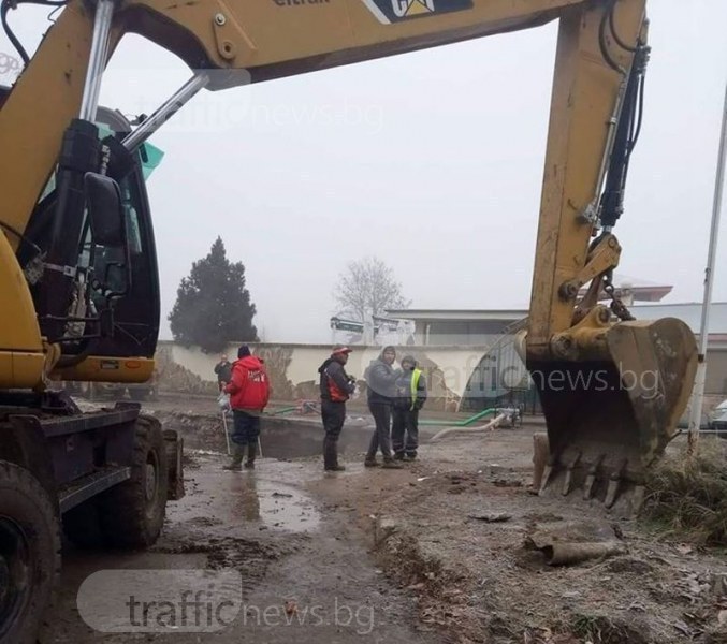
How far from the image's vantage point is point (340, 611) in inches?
171

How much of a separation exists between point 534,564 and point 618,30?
14.6ft

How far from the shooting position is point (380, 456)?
1184cm

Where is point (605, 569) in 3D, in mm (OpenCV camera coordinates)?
(1443, 1479, 4387)

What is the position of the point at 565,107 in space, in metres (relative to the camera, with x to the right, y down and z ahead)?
(1.71, -1.82, 6.23)

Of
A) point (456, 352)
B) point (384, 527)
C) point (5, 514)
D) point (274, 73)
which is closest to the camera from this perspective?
point (5, 514)

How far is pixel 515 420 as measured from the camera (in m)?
17.2

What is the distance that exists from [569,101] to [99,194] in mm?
4131

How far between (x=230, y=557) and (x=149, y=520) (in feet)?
2.35

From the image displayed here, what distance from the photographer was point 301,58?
4754mm

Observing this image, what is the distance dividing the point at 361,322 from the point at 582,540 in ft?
99.2

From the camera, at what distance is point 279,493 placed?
8.42 meters

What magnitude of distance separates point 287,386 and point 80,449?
22.1 meters

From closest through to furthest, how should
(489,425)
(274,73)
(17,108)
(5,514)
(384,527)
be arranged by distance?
(5,514), (17,108), (274,73), (384,527), (489,425)

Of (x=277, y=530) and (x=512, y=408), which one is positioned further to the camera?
(x=512, y=408)

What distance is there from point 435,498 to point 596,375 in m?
2.00

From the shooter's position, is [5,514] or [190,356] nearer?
[5,514]

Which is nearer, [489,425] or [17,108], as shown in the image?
[17,108]

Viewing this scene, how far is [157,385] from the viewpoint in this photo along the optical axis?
93.6 ft

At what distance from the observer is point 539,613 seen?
12.8 feet

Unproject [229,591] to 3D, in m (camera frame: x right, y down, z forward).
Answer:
(-0.85, 1.71, 4.64)

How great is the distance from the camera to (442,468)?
9922mm

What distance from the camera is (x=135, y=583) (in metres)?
4.81
